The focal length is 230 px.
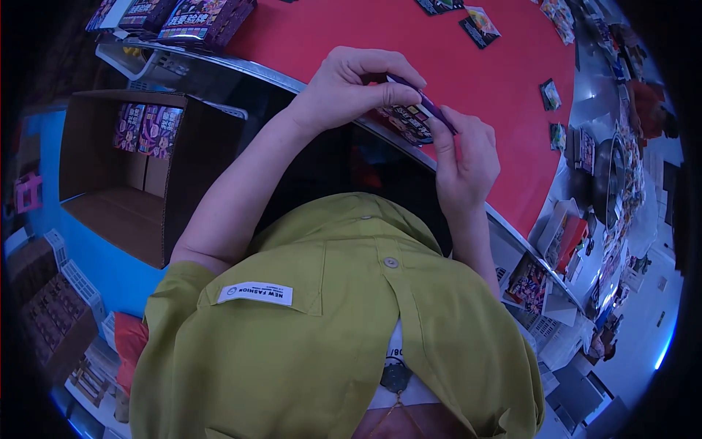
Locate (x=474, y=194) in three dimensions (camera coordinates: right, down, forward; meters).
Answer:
(0.114, -0.023, 0.178)

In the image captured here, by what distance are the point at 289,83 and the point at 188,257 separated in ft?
0.759

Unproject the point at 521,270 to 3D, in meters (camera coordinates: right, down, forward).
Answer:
(0.807, 0.237, 0.788)

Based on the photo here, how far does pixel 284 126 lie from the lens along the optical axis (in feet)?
0.618

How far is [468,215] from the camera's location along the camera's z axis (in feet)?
0.656

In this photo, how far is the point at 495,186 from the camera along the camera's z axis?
1.162 ft

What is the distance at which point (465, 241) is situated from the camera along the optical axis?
0.227 metres

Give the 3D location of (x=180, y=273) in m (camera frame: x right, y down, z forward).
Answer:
(-0.166, 0.054, 0.174)

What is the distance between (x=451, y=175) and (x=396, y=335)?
5.71 inches

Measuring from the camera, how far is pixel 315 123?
0.603ft

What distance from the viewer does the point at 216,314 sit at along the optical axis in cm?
12.2

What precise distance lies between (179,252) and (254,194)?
0.117 m

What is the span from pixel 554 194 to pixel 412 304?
48.5cm

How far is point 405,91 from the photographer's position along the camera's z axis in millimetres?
161

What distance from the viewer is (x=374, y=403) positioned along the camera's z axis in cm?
11.3

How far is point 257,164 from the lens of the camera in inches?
7.87

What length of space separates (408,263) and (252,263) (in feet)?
0.420
